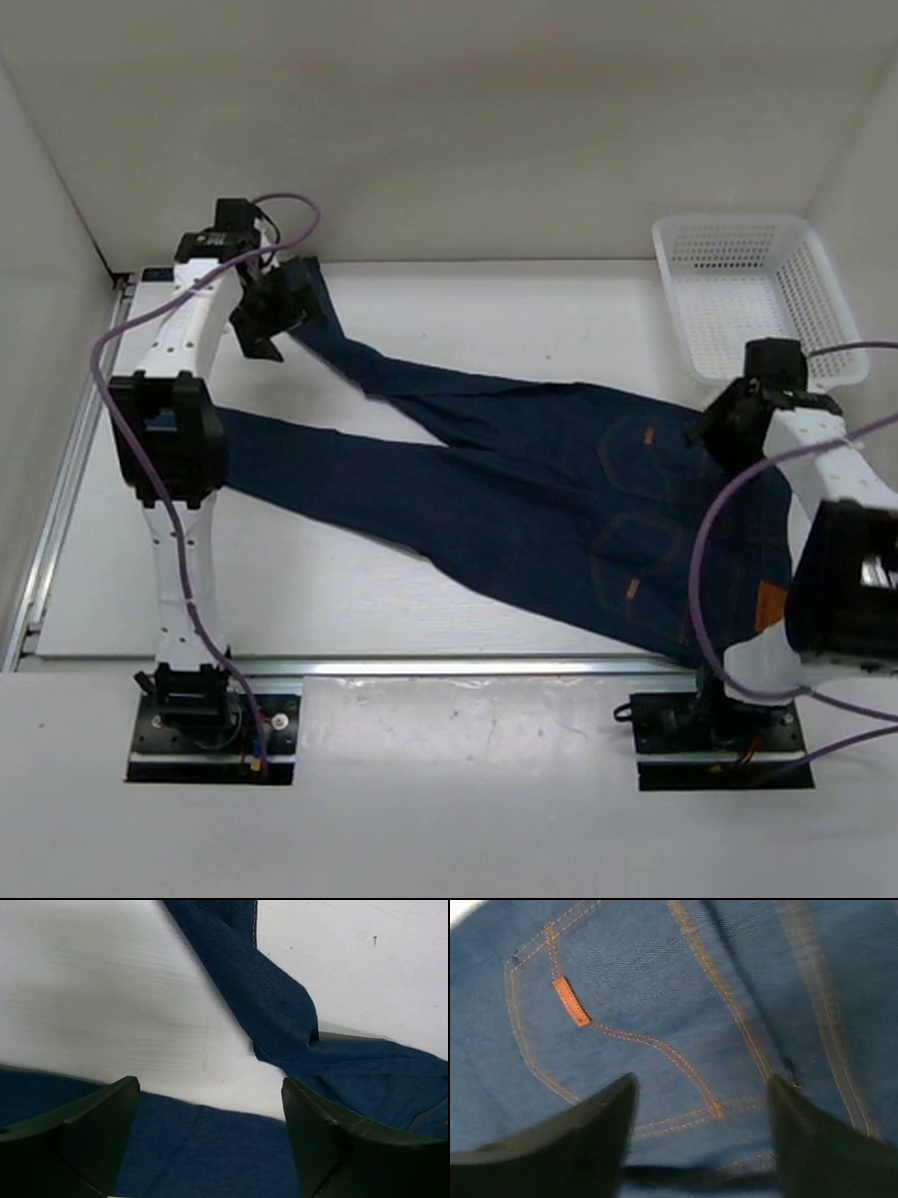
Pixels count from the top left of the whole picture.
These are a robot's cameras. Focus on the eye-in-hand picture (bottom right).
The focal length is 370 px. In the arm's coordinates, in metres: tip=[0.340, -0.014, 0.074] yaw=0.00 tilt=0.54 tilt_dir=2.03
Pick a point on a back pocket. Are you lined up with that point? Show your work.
Back pocket: pixel (595, 1025)
Going straight down, the gripper lands at: (732, 1029)
Error right in the picture ≈ -0.084 m
Error up in the picture ≈ -0.006 m
Picture right, in the arm's axes = (cos(yaw), sin(yaw)) = (cos(0.00), sin(0.00)) = (1.000, 0.000)
Picture up, in the arm's axes = (-sin(yaw), cos(yaw)) = (0.000, 1.000)
Move = error right * picture right + error up * picture up = -0.084 * (1.000, 0.000) + (-0.006) * (0.000, 1.000) = (-0.084, -0.006) m
Goal = tip + move = (0.340, -0.014) + (-0.084, -0.006) = (0.256, -0.020) m
Length of the move = sqrt((-0.084)^2 + (-0.006)^2) = 0.084 m
Lined up (within 0.02 m)? 0.084 >= 0.02, so no
